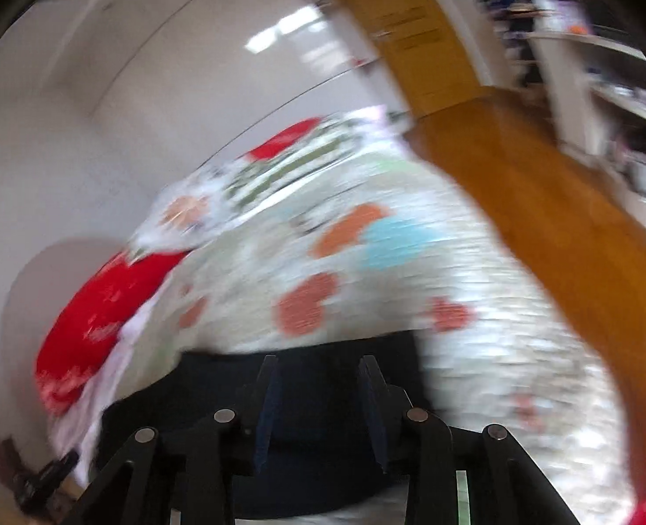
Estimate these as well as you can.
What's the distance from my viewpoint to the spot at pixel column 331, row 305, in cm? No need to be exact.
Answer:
About 29 cm.
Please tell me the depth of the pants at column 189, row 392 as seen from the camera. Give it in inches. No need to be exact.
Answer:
About 12 in.
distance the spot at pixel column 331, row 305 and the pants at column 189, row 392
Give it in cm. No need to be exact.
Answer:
About 22 cm.
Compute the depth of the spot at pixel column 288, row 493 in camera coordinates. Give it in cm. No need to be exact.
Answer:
About 15 cm.
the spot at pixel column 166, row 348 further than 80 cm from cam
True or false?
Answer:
False.
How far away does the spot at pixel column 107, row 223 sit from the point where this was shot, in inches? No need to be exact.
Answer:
About 66 in.
